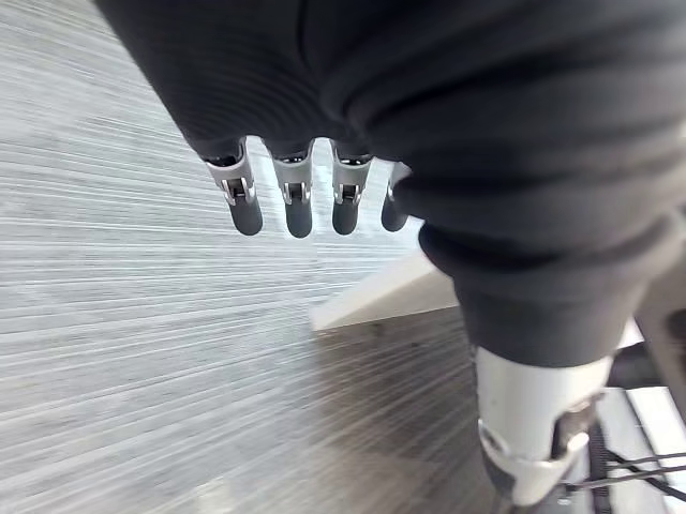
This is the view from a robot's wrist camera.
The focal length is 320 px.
Of the point at column 145, row 55 and the point at column 339, row 209, the lower depth value goes to the point at column 145, row 55.
Given the point at column 328, row 368 and the point at column 512, row 453, the farther one from the lens is the point at column 328, row 368.
From the viewpoint of this photo, the point at column 579, row 41 is 4 centimetres away.
